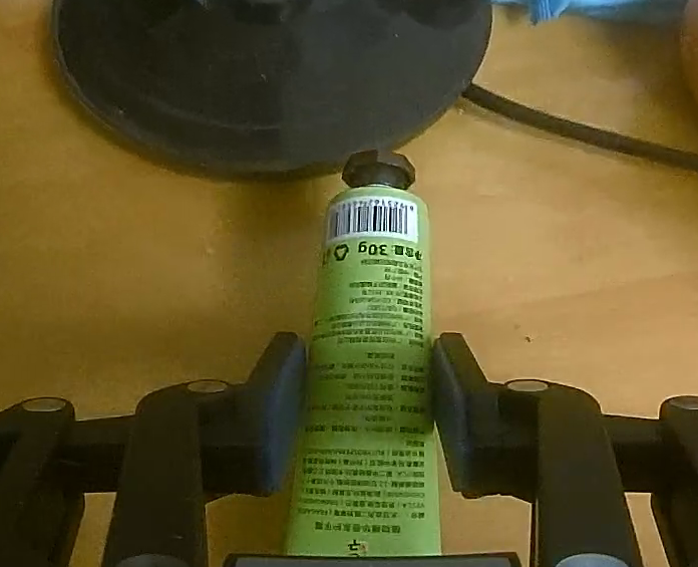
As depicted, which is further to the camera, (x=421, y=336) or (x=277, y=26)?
(x=277, y=26)

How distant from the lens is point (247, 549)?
15.6cm

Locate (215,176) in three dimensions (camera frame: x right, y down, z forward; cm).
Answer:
(-3.7, -2.9, 19.9)

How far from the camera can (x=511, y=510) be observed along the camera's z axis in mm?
159

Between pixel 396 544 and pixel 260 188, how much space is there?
111mm

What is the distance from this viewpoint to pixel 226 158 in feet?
0.64

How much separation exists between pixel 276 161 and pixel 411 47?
0.06 meters

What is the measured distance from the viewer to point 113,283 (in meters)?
0.18

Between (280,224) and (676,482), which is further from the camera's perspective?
(280,224)

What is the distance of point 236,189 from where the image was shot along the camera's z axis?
19.7cm

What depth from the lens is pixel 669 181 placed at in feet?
0.65

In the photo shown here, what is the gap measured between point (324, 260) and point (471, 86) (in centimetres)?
9.2

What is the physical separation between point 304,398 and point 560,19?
16.7cm

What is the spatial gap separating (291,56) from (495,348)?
0.10 metres

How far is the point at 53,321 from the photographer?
17.9 cm

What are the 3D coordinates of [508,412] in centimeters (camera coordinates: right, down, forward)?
(2.2, 1.8, 9.9)

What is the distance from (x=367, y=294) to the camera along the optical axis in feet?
0.45

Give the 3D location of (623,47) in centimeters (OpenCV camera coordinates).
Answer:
(9.2, -7.6, 22.5)

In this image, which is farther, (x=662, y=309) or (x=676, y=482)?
(x=662, y=309)

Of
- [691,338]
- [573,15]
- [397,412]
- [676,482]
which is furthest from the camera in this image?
[573,15]

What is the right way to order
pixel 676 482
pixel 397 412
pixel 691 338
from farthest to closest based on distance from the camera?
pixel 691 338 → pixel 397 412 → pixel 676 482

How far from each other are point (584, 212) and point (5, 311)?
0.16 metres

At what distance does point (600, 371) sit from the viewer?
17.3 centimetres
